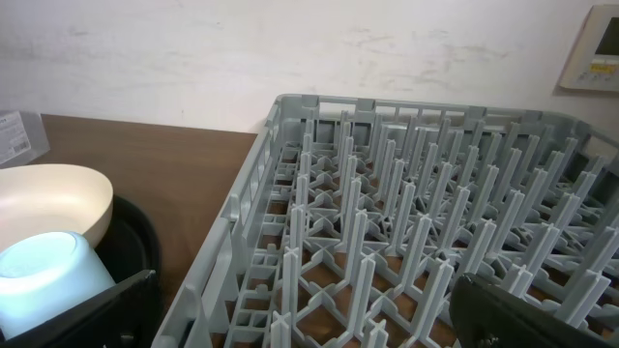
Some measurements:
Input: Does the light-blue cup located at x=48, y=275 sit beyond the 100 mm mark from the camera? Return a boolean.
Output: True
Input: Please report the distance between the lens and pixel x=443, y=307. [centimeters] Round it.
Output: The depth is 28 cm.
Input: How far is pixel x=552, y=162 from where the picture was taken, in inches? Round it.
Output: Close to 18 in.
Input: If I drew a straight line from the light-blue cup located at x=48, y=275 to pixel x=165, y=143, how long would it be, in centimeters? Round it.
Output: It comes to 41 cm.
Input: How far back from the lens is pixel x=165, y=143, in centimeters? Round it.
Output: Looks like 58 cm.
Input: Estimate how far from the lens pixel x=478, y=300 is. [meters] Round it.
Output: Close to 0.08 m.
